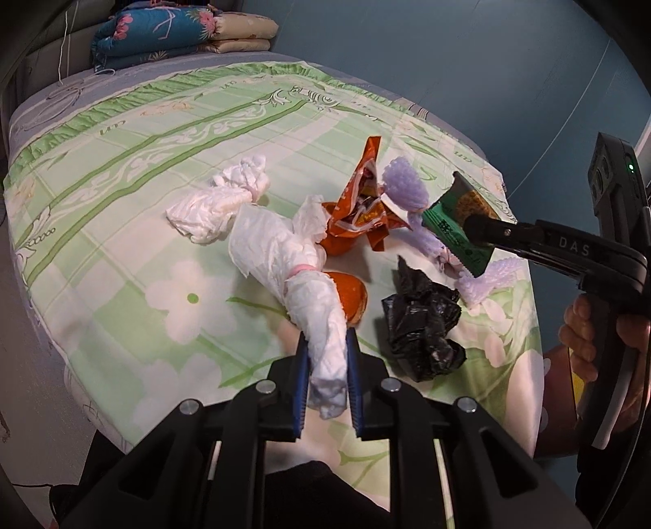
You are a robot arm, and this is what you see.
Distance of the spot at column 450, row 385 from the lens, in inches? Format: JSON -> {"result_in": 7.6}
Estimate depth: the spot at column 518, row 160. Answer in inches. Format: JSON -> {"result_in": 45.3}
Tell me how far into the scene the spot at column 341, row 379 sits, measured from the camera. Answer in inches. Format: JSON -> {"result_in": 3.8}
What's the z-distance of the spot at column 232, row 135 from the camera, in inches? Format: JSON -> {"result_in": 13.3}
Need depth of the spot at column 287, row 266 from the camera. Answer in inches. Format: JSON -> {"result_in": 5.5}
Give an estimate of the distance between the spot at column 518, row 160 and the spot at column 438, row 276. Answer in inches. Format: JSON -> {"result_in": 64.3}
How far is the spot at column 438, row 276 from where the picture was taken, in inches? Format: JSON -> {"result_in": 11.2}
